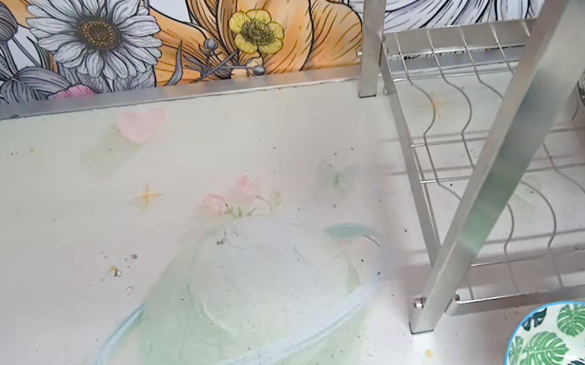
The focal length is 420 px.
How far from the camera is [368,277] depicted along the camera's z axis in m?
0.381

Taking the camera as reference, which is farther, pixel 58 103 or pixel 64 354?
pixel 58 103

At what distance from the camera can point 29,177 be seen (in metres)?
0.481

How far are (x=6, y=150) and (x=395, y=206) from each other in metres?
0.422

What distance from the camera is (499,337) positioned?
33.7 centimetres

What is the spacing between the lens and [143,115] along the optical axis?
517 mm

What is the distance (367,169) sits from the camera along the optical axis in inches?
17.55

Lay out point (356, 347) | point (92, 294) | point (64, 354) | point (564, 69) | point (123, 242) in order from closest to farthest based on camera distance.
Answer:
point (564, 69), point (356, 347), point (64, 354), point (92, 294), point (123, 242)

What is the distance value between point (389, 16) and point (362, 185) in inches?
7.91

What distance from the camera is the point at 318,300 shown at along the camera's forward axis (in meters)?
0.374

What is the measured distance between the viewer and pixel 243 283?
392mm

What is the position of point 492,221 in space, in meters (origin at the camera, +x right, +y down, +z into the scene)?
(0.105, 0.019, 0.210)

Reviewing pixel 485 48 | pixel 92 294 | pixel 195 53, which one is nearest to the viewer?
pixel 92 294

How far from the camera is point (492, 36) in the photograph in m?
0.473

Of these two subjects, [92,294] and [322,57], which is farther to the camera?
[322,57]

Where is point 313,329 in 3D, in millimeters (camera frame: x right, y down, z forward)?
(19, 121, 361)

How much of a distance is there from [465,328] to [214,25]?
1.311 ft

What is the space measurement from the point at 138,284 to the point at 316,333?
0.170 m

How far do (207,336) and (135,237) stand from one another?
0.123 m

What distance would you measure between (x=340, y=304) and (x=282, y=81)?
0.277m

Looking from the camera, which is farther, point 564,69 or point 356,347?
point 356,347

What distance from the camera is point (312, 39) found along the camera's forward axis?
526 millimetres

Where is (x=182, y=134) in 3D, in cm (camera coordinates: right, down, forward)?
(-11.9, -4.8, 49.6)
